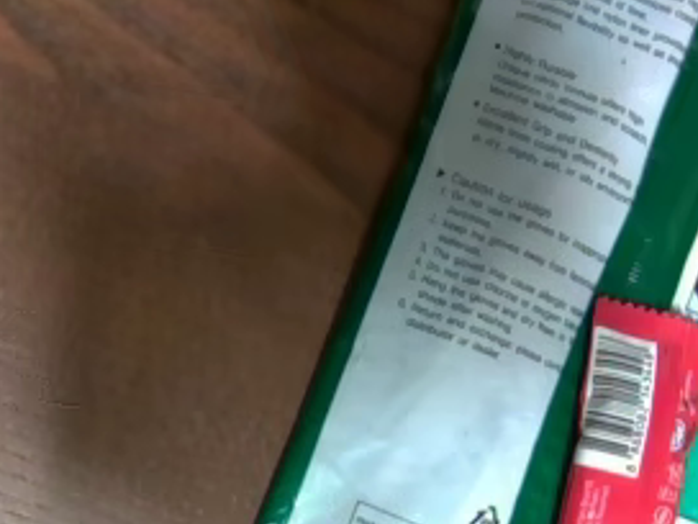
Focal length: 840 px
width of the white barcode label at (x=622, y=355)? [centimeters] 1.5 centimeters
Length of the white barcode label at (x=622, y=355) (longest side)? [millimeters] 32 millimeters
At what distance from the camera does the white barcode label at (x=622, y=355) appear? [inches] 7.7 inches
